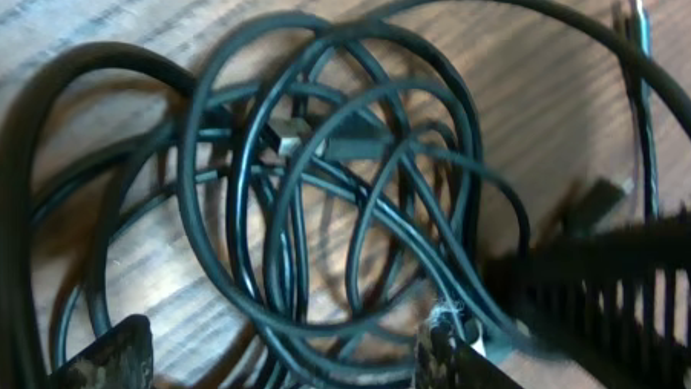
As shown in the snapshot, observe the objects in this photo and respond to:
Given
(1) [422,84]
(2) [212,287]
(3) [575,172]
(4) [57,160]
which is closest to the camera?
(4) [57,160]

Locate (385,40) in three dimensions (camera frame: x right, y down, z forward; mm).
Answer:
(12, -47, 152)

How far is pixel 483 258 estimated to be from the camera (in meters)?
0.19

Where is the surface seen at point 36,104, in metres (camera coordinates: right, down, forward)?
(-0.067, -0.019, 0.101)

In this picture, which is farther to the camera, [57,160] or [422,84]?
[422,84]

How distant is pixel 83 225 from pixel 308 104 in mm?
67

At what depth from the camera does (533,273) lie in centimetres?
16.9

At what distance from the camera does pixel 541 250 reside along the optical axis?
6.67 inches

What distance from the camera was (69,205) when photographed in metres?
0.11

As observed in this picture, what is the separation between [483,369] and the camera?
76mm

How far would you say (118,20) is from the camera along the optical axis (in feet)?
0.36

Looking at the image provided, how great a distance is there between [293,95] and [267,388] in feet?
0.27

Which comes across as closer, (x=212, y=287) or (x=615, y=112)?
(x=212, y=287)

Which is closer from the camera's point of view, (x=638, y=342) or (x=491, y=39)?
(x=638, y=342)

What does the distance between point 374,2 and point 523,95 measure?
71mm

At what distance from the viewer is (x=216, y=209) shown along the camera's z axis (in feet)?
0.43

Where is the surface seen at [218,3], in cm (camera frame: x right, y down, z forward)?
(-3.3, -4.9, 12.3)

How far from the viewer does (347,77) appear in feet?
0.48

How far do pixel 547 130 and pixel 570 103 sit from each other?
1.7cm

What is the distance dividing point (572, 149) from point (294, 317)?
0.434 ft

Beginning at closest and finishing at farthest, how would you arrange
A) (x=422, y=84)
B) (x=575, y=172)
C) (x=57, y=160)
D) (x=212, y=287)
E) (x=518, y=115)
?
(x=57, y=160)
(x=212, y=287)
(x=422, y=84)
(x=518, y=115)
(x=575, y=172)

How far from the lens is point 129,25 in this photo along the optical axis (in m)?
0.11

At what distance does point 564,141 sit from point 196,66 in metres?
0.15
